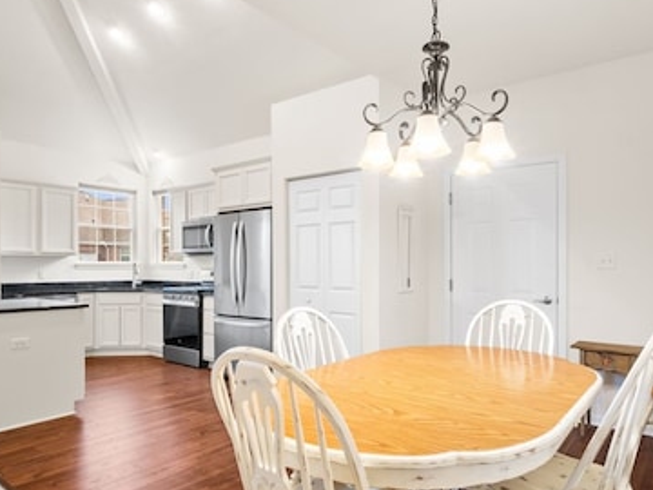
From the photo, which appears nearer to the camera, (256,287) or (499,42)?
(499,42)

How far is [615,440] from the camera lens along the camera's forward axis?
1.32 m

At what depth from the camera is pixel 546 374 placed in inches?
71.9

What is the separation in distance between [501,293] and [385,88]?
188cm

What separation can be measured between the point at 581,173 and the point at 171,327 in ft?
15.1

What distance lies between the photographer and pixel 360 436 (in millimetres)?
1197

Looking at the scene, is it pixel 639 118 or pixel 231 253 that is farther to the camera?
pixel 231 253

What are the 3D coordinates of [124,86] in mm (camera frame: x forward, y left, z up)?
(5943, 2356, 1843)

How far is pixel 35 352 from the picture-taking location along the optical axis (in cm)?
355

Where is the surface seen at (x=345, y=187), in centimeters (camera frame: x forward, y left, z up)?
(399, -17, 45)

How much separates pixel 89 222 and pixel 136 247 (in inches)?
27.8

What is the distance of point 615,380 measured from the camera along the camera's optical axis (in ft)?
10.9

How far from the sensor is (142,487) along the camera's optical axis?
8.25 feet

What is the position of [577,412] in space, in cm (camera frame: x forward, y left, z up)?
(139, -76, -51)

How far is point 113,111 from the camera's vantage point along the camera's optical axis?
6.29 m

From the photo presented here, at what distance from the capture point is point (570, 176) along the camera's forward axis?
3517 mm

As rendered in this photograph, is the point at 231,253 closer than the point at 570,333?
No

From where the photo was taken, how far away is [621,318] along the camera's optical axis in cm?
326

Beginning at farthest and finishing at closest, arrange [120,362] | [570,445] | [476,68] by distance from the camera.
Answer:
[120,362] > [476,68] > [570,445]

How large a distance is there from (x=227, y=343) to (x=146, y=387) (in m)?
0.85

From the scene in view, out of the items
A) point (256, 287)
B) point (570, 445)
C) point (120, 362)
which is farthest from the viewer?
point (120, 362)

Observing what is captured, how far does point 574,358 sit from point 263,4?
3166 millimetres

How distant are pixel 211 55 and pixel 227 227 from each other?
1700 millimetres
